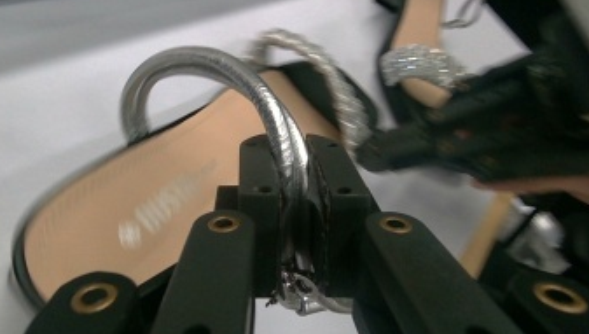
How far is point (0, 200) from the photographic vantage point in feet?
0.48

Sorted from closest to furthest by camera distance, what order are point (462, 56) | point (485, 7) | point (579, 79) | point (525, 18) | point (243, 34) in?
1. point (579, 79)
2. point (243, 34)
3. point (462, 56)
4. point (485, 7)
5. point (525, 18)

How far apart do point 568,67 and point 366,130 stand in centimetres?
10.0

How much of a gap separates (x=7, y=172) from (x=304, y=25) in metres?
0.24

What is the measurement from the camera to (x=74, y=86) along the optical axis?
184 mm

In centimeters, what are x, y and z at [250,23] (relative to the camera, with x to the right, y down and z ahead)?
(-3.2, -10.5, 27.8)

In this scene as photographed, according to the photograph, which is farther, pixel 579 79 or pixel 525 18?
pixel 525 18

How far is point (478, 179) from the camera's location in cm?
21.3

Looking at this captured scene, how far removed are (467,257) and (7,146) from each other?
11.69 inches

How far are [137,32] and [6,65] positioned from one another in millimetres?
74

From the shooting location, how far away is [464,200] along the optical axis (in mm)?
320

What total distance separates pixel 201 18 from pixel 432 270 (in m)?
0.24

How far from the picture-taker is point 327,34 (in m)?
0.33

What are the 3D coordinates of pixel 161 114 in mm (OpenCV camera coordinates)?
(-73, -29, 204)

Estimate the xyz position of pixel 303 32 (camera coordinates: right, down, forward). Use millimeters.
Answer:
(7, -108, 308)

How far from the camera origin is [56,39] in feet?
0.62

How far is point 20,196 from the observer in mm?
150

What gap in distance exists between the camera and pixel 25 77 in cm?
17.3

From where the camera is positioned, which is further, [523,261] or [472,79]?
[523,261]

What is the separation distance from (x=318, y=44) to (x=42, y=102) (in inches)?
8.22

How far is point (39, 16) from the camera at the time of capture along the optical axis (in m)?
0.19

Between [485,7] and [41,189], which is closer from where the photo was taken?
[41,189]

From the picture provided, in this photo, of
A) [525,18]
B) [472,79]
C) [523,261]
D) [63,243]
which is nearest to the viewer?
[63,243]
